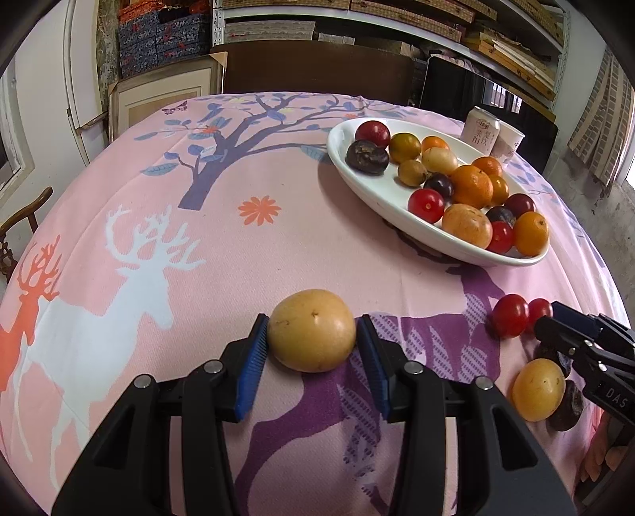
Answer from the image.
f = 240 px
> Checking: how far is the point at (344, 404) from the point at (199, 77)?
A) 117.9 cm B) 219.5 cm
A) 117.9 cm
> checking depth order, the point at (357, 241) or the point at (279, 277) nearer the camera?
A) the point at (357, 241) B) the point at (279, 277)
B) the point at (279, 277)
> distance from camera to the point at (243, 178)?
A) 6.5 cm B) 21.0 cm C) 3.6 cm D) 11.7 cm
B) 21.0 cm
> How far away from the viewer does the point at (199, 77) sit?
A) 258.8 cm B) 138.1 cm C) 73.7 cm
C) 73.7 cm
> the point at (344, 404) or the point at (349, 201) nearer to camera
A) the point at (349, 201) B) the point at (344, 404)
B) the point at (344, 404)
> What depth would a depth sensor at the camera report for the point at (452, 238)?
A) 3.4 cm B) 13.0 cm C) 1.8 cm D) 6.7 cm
B) 13.0 cm
